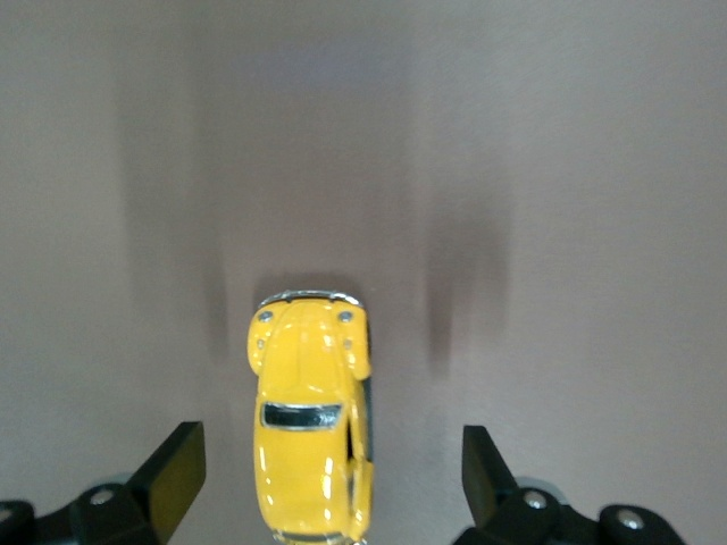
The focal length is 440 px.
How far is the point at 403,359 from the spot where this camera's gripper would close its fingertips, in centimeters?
4.2

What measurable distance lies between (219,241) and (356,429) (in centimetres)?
9.4

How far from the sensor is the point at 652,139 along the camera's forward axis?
0.538 feet

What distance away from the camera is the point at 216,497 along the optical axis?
204 mm

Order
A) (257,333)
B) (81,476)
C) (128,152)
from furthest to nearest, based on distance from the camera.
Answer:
(81,476), (128,152), (257,333)

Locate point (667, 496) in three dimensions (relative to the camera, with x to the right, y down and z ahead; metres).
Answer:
(0.128, 0.095, 0.185)

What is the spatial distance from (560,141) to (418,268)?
7.3cm

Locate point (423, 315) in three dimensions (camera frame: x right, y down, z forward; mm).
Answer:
(23, 17, 182)

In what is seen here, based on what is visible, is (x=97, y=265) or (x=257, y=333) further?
(x=97, y=265)

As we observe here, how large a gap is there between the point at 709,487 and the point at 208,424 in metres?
0.217

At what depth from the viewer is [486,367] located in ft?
0.602

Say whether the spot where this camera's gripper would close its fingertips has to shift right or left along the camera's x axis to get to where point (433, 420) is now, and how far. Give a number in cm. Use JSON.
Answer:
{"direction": "right", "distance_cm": 4.0}

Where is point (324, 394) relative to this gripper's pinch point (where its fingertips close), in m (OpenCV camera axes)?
(-0.004, -0.019, -0.014)

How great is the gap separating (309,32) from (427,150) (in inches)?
2.53

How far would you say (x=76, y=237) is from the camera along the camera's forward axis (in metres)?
0.189

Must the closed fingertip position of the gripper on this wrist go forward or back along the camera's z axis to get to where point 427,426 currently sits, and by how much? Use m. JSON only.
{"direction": "forward", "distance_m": 0.026}

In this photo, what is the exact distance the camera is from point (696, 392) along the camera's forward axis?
0.582 ft

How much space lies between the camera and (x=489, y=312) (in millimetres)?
180

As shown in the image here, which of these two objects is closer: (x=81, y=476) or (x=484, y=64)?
(x=484, y=64)

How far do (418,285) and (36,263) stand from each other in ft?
0.551

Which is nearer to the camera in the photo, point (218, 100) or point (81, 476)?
point (218, 100)

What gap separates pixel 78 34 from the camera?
0.176m

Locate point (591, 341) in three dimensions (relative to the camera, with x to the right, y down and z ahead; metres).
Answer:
(0.092, 0.027, 0.178)

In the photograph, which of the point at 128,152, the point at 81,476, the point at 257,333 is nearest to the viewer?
the point at 257,333

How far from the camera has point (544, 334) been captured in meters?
0.179

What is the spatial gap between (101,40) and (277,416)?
6.45 inches

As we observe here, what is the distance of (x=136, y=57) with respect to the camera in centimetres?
17.5
